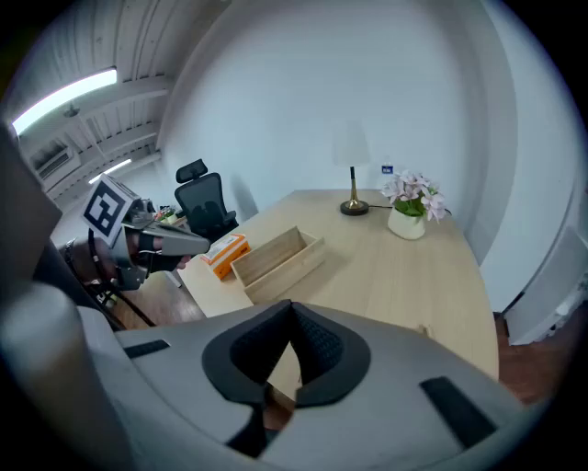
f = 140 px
Prompt: Find any container. Give the pixel, then the depth in inches.
Response: (275, 259), 16.0 inches

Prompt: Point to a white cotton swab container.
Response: I don't see the white cotton swab container anywhere in the frame.

Prompt: i need the depth for the surface at (383, 246)
Give it in inches.
Response: The surface at (383, 246) lies at roughly 14.8 inches from the camera.

Prompt: does the surface at (265, 152) sit further than 33 inches away from the lens
(yes/no)
Response: Yes.

